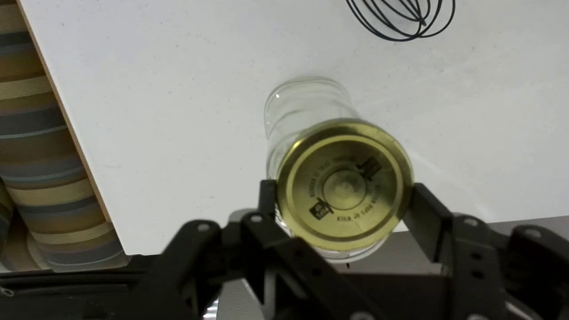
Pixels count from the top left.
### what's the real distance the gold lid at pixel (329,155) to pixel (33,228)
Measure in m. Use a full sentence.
In the real scene, the gold lid at pixel (329,155) and pixel (33,228) are separated by 0.471 meters, point to point.

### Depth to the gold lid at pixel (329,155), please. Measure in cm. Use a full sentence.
The range from the camera to the gold lid at pixel (329,155) is 15.0 centimeters.

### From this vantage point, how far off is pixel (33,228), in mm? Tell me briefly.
The camera sees pixel (33,228) at a depth of 440 millimeters.

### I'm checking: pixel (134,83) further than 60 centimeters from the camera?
No.

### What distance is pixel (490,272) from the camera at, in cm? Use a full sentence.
From where the picture was taken, pixel (490,272) is about 8.8 centimeters away.

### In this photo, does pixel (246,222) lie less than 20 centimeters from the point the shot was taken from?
Yes.

